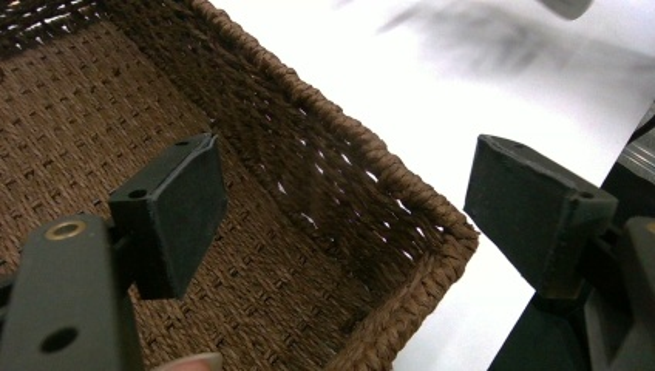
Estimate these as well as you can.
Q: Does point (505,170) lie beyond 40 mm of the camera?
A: Yep
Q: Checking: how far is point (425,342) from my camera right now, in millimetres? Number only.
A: 203
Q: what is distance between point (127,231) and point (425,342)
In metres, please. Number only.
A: 0.187
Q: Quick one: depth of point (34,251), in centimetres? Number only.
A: 6.3
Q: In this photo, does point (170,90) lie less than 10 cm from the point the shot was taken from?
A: Nope
